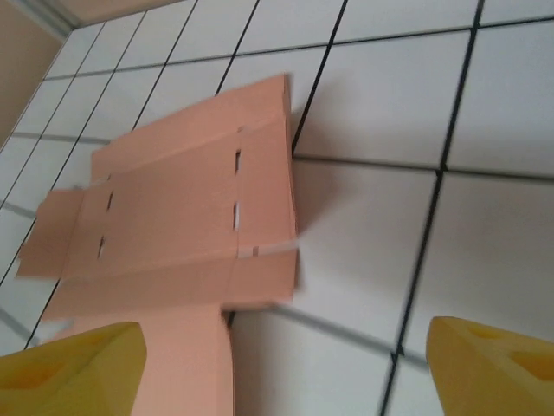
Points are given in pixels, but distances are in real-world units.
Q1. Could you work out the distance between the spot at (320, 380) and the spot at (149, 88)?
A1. ~0.336 meters

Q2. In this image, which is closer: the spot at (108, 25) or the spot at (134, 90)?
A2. The spot at (134, 90)

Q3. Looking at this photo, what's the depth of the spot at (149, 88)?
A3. ~0.371 meters

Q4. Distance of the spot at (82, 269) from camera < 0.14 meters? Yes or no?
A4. No

